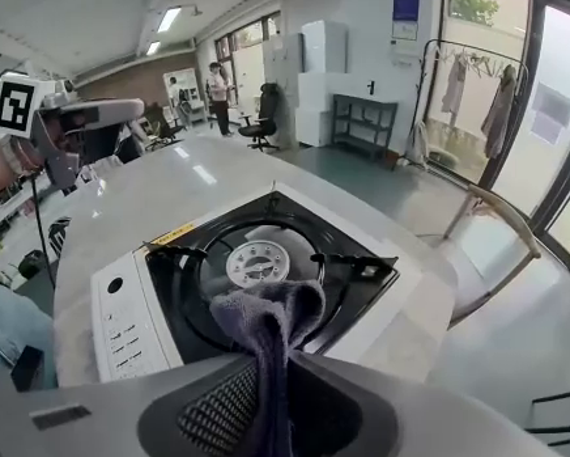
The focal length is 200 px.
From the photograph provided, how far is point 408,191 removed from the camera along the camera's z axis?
1.824 meters

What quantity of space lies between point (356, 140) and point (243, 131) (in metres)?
1.704

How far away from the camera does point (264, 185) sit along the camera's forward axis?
1.626 ft

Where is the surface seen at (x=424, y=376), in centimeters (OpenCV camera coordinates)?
(16.3, 16.2, 16.3)

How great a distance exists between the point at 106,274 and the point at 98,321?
2.70 inches

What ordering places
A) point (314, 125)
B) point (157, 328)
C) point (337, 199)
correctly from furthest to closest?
point (314, 125)
point (337, 199)
point (157, 328)

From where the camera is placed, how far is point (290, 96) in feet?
8.878

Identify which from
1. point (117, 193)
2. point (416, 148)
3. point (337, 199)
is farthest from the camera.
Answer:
point (416, 148)

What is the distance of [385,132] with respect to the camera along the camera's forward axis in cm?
220.4

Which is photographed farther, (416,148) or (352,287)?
(416,148)

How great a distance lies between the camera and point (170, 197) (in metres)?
0.484

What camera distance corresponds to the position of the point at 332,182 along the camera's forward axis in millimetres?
1954

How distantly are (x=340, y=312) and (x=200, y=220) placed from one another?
0.698 ft

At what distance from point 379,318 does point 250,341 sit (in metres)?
0.131

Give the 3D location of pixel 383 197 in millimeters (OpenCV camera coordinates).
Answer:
(906, -305, 1751)

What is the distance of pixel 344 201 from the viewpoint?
43.8cm

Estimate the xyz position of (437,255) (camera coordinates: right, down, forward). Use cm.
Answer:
(27.8, 4.2, 31.3)

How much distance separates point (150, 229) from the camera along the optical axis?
1.267 feet

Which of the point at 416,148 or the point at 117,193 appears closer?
the point at 117,193

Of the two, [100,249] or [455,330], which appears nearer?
[100,249]

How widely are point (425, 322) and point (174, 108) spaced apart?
6436mm

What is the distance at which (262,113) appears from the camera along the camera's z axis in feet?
10.121

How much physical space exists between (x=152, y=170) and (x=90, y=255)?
41.5 cm
